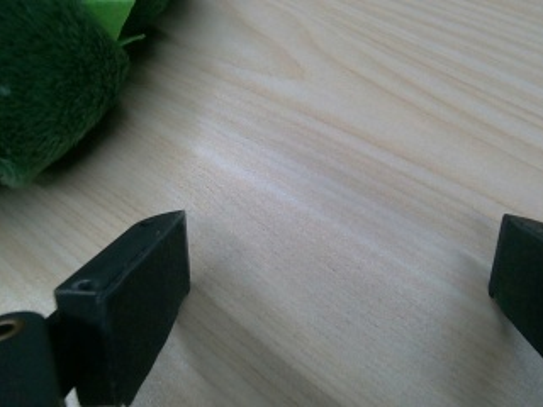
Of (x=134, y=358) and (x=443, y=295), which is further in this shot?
(x=443, y=295)

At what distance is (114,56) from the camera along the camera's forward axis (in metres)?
0.120

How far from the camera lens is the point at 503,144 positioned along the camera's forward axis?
0.121 meters

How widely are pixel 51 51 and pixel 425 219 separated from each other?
117mm

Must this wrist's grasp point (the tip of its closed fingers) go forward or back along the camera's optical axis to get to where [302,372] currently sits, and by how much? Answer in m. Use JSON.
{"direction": "back", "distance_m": 0.019}

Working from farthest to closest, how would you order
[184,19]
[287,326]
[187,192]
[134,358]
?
[184,19], [187,192], [287,326], [134,358]

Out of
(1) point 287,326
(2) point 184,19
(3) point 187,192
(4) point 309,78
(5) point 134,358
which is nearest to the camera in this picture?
(5) point 134,358

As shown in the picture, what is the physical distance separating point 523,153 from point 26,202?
0.164m

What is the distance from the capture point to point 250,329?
99 millimetres

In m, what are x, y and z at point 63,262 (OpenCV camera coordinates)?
(-0.060, 0.017, 0.112)

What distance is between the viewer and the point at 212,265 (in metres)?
0.108

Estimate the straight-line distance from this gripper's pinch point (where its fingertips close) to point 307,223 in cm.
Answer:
0.7

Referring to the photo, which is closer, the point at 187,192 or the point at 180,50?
the point at 187,192

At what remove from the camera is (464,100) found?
0.131 meters

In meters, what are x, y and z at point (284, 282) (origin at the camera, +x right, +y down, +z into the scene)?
(0.004, 0.022, 0.104)

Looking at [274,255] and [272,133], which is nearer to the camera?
[274,255]

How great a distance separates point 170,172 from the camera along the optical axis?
12.4 centimetres

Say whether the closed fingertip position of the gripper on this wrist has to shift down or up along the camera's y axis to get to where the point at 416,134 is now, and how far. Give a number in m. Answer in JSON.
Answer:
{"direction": "up", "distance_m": 0.031}

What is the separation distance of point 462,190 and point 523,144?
0.103 feet

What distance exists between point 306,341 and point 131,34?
0.410 feet

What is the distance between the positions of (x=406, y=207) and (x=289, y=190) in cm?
3.7

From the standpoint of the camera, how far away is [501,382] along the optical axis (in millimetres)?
87

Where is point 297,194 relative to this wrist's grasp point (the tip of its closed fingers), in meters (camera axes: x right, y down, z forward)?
(-0.010, -0.009, 0.006)

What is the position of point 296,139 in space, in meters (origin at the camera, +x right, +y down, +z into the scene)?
(0.009, -0.022, 0.127)

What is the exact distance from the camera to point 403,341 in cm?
9.4

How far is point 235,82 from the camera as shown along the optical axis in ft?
0.464

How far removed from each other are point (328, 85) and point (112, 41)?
74 millimetres
